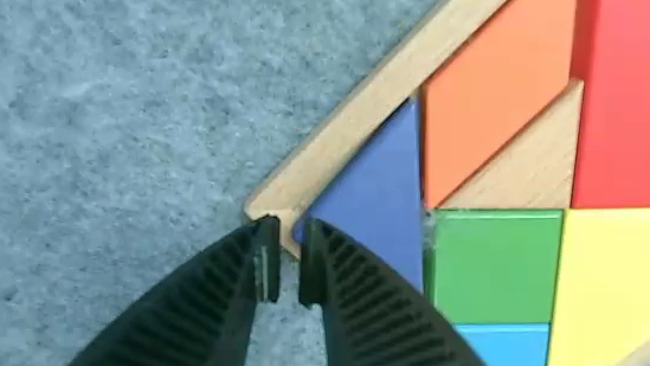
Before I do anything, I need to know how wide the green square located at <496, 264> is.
It measures about 35 millimeters.
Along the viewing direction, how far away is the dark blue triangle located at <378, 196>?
Roughly 136 millimeters.
